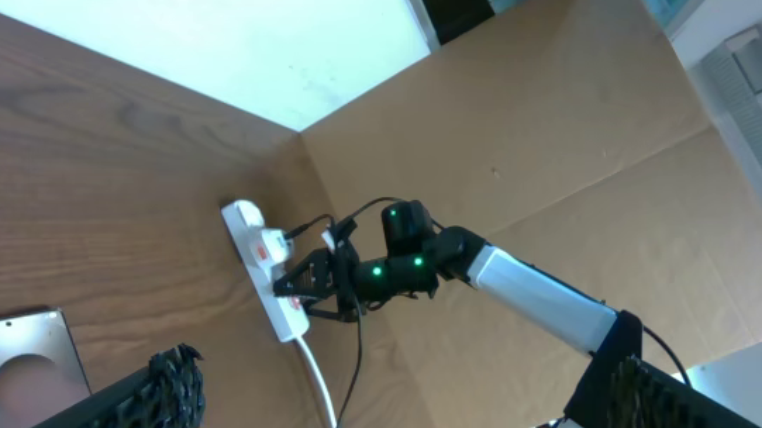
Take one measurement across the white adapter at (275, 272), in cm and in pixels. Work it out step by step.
True size ≈ 20.3 cm
Edge pixels: (241, 200), (303, 331)
Size in the image = sqrt((303 - 241)^2 + (331 - 200)^2) = 145 px
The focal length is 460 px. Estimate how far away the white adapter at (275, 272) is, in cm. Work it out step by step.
Depth = focal length * true size / size in the image = 460 * 20.3 / 145 = 64.4 cm
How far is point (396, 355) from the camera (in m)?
1.003
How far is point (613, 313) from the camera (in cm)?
48.9
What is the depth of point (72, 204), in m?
0.420
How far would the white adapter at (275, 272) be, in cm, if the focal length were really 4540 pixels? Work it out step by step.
Depth = focal length * true size / size in the image = 4540 * 20.3 / 145 = 635.6 cm
